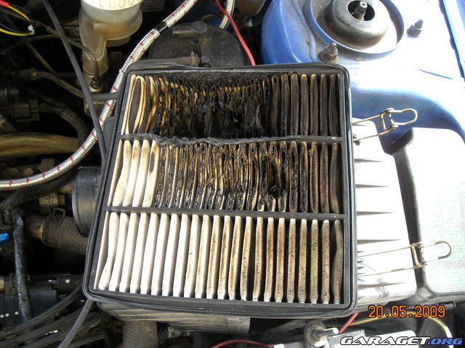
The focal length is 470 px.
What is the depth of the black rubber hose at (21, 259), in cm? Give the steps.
Endpoints: (15, 209), (25, 321)
Real size ≈ 13.8 cm
Size in pixels = √((25 - 15)² + (321 - 209)²) = 112 px
Distance = focal length × real size / size in pixels = 470 × 13.8 / 112 = 57.9 cm
